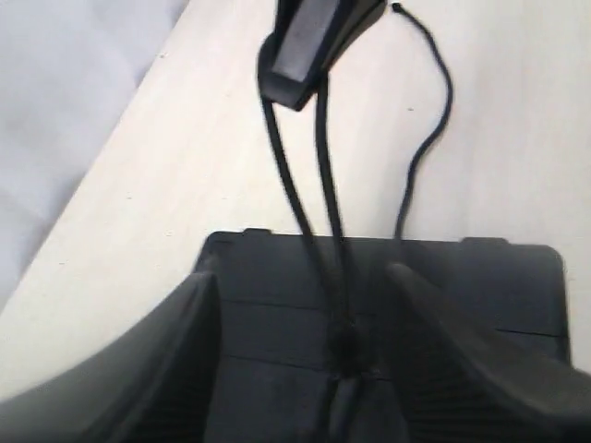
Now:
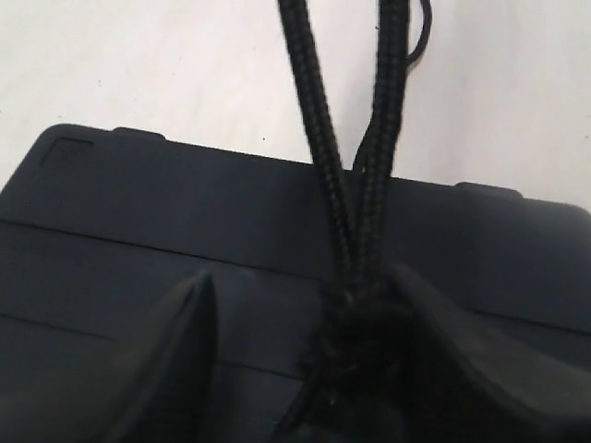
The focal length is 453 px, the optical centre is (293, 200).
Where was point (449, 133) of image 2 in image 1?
[473, 187]
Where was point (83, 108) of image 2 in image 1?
[220, 210]
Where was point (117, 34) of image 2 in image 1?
[233, 153]
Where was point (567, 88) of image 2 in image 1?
[572, 132]
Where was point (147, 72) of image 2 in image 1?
[255, 177]
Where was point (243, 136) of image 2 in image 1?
[323, 213]
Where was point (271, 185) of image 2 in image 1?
[337, 255]
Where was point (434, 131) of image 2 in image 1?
[461, 187]
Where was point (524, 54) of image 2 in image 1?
[534, 109]
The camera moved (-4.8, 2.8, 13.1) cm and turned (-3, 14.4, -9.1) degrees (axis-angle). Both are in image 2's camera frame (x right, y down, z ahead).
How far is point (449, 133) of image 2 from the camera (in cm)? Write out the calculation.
Same point in image 1: (473, 187)
Lens distortion: small
Without the rotation = (473, 187) rotated by (3, -14.4, 9.1) degrees = (353, 183)
Parallax in x = 353 − 449 = -96 px
Pixels from centre = 353 − 293 = 60 px
Depth = (focal length × move right − pixels from centre × move ahead) / parallax = (453 × (-4.8) − 60 × 13.1) / (-96) = (-2174.4 − 786) / (-96) = -2960.4 / (-96) = 30.8 cm
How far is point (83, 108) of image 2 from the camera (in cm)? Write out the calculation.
Same point in image 1: (220, 210)
Lens distortion: small
Without the rotation = (220, 210) rotated by (3, -14.4, 9.1) degrees = (97, 164)
Parallax in y = 164 − 108 = 56 px
Pixels from centre = 164 − 200 = -36 px
Depth = (focal length × move down − pixels from centre × move ahead) / parallax = (453 × 2.8 − (-36) × 13.1) / 56 = (1268.4 − (-471.6)) / 56 = 1740 / 56 = 31.1 cm
